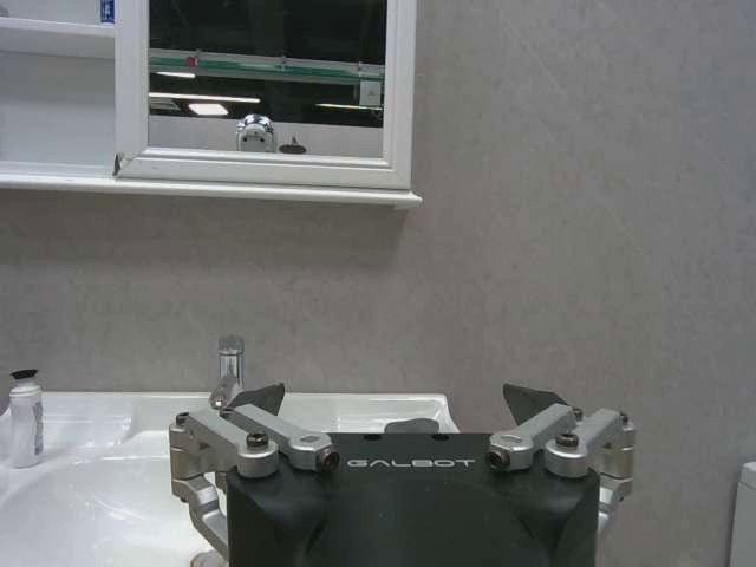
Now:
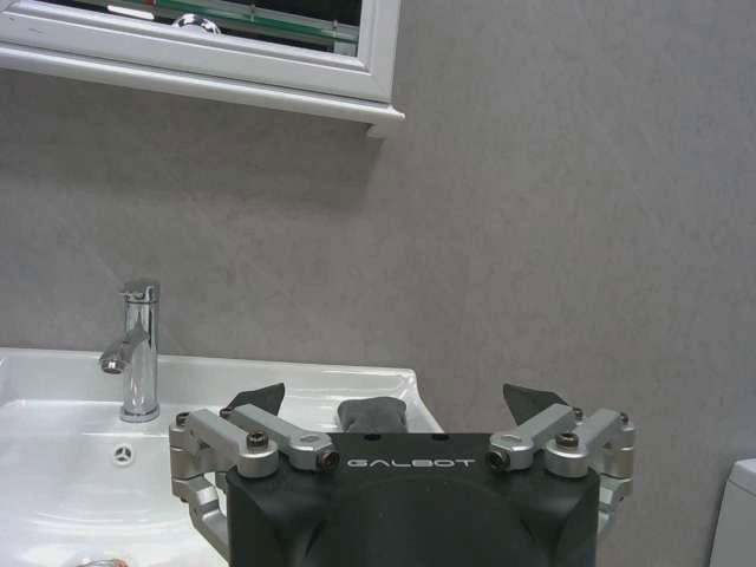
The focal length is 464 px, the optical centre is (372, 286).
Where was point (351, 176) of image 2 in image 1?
[383, 242]
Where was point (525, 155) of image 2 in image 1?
[525, 212]
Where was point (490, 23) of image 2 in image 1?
[488, 110]
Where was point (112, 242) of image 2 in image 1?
[204, 308]
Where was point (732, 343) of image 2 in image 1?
[731, 357]
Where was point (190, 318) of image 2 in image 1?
[264, 362]
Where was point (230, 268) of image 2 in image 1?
[293, 321]
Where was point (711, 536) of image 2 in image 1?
[730, 534]
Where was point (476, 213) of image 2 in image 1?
[488, 262]
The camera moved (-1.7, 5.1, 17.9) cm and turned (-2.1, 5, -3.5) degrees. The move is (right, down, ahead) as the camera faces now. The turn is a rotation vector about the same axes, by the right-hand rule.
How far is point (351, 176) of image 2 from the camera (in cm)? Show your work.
In image 1: (383, 242)
Lens distortion: small
Corrected for the turn = (383, 242) rotated by (2.1, -5, 3.5) degrees = (346, 224)
Disparity in y = 224 - 176 = 48 px
Pixels from centre = 224 - 286 = -62 px
Depth = (focal length * move down - pixels from centre * move ahead) / disparity = (464 * 5.1 - (-62) * 17.9) / 48 = (2366.4 - (-1109.8)) / 48 = 3476.2 / 48 = 72.4 cm
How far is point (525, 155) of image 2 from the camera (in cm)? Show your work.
In image 1: (525, 212)
Lens distortion: small
Corrected for the turn = (525, 212) rotated by (2.1, -5, 3.5) degrees = (487, 205)
Disparity in y = 205 - 155 = 50 px
Pixels from centre = 205 - 286 = -81 px
Depth = (focal length * move down - pixels from centre * move ahead) / disparity = (464 * 5.1 - (-81) * 17.9) / 50 = (2366.4 - (-1449.9)) / 50 = 3816.3 / 50 = 76.3 cm
